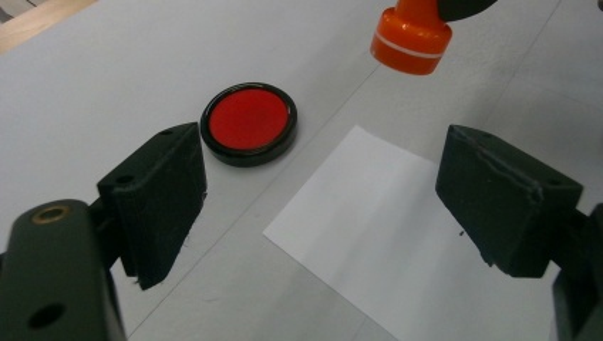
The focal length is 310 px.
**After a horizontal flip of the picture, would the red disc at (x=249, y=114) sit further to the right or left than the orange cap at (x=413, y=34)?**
right

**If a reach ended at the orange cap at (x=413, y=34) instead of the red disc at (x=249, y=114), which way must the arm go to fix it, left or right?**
left

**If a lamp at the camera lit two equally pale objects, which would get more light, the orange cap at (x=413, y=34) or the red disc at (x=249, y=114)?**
the orange cap

